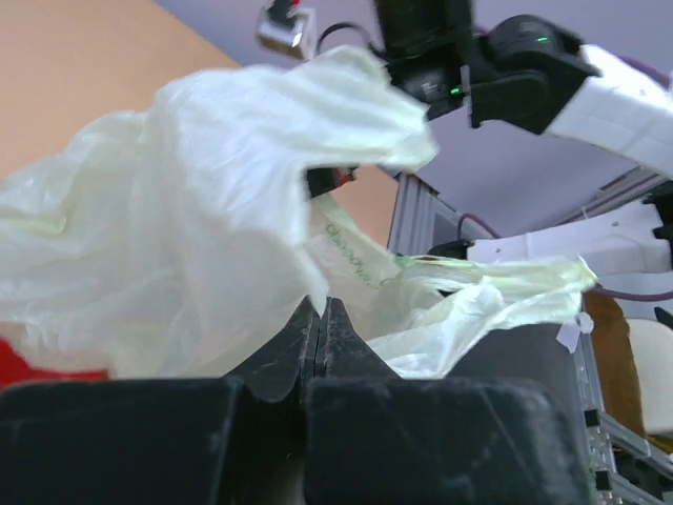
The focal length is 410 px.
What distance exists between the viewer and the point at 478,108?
312 mm

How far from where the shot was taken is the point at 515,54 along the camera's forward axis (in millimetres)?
292

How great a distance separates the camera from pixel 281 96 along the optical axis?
0.714ft

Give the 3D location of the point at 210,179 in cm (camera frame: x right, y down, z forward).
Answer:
(-5.7, -3.5, 18.2)

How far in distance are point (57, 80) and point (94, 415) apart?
55.8 cm

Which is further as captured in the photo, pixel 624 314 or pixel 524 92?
pixel 624 314

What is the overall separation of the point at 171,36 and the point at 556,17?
0.53 meters

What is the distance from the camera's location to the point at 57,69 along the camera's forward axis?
461 millimetres

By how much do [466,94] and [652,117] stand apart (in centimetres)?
14.0

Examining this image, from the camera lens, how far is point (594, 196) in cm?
71.9

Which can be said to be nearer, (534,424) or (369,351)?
(534,424)

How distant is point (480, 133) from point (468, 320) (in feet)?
1.69

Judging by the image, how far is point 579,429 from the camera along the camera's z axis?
2.416 ft

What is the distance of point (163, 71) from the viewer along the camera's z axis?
55.3 cm

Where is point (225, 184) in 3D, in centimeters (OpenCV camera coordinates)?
(-5.0, -3.2, 18.1)

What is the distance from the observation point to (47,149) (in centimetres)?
41.7

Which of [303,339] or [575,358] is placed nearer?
[303,339]

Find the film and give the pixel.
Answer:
(190, 210)
